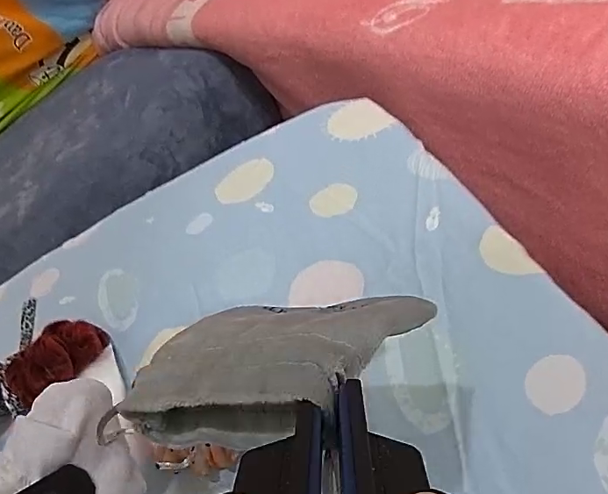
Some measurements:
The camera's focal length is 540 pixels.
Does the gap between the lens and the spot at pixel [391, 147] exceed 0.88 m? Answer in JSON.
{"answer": false}
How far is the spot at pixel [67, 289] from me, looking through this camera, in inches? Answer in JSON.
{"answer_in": 16.6}
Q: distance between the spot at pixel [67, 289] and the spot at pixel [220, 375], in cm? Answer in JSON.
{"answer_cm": 33.5}
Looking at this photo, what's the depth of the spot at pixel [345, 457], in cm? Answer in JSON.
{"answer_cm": 9.6}
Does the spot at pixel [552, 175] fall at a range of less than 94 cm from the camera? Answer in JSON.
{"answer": true}
